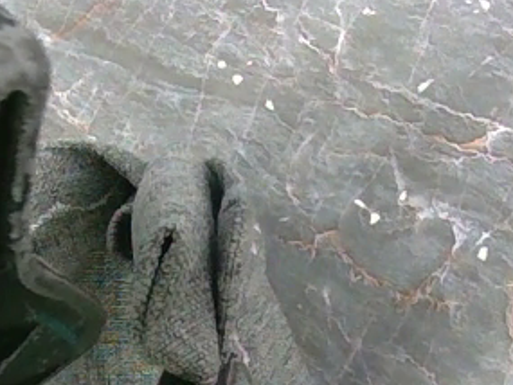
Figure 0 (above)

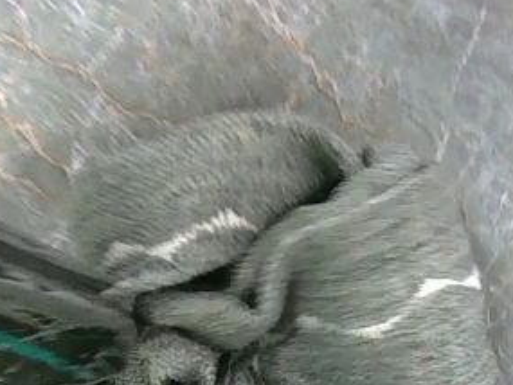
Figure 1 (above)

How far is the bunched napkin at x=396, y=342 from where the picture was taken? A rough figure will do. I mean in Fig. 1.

~133 mm

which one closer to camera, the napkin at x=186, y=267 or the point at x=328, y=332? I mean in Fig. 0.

The napkin at x=186, y=267

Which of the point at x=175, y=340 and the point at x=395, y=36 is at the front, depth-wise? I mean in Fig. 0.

The point at x=175, y=340

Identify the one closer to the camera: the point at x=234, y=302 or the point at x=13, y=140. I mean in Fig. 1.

The point at x=234, y=302

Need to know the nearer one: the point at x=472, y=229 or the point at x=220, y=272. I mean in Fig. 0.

The point at x=220, y=272

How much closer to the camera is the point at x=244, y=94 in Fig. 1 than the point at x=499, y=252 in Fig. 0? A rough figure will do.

45 mm

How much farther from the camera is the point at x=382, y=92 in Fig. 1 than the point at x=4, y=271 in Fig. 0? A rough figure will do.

58 mm

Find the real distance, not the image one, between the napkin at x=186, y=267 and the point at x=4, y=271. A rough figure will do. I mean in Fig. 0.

~40 mm

